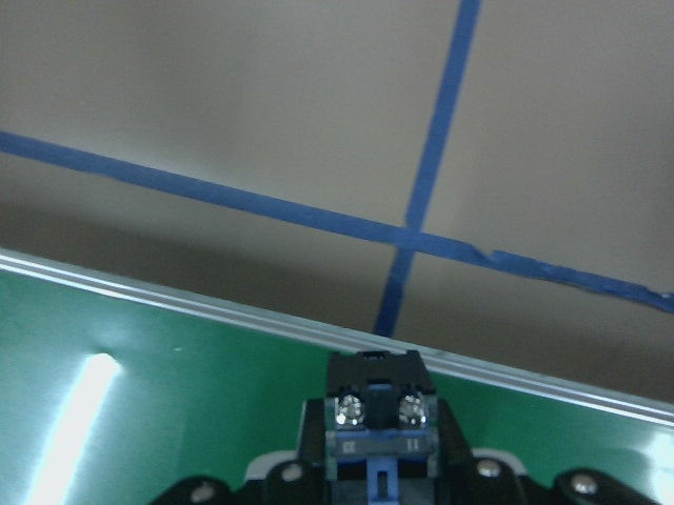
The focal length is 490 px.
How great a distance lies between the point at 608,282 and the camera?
0.24 metres

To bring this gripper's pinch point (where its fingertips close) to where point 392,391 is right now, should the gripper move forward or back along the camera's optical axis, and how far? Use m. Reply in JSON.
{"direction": "back", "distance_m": 0.034}

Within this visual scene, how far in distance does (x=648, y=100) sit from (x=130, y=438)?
0.902ft

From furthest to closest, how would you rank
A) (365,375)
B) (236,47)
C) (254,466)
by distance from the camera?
(236,47) > (365,375) > (254,466)

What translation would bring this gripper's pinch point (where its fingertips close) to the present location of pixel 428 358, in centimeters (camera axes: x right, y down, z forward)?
(2.2, -1.7, 2.9)

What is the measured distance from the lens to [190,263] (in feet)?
0.81

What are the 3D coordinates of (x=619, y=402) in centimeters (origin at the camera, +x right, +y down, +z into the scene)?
(10.5, 5.6, 18.2)

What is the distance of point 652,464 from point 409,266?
12.6cm

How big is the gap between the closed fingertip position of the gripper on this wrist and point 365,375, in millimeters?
36

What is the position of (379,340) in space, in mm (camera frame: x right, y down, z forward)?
(16, 35, 195)

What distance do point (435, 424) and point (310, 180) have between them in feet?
0.48

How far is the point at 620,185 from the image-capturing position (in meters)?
0.24

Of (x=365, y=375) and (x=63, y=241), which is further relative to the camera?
(x=63, y=241)

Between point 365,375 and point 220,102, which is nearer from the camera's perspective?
point 365,375

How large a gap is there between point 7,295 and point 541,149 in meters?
0.24

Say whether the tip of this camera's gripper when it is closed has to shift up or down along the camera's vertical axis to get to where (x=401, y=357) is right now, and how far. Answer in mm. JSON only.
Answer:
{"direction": "up", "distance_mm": 27}

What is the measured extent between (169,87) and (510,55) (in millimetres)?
167

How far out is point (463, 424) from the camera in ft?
0.60

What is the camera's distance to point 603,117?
9.32 inches

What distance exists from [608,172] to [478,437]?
14.6cm

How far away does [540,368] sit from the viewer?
24.7 cm

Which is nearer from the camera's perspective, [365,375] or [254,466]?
[254,466]

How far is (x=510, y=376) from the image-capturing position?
7.31 inches

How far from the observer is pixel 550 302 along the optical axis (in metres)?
0.24

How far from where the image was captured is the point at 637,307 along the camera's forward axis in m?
0.24

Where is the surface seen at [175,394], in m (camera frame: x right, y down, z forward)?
(-0.061, 0.053, 0.184)

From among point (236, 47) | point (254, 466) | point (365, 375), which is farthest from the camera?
point (236, 47)
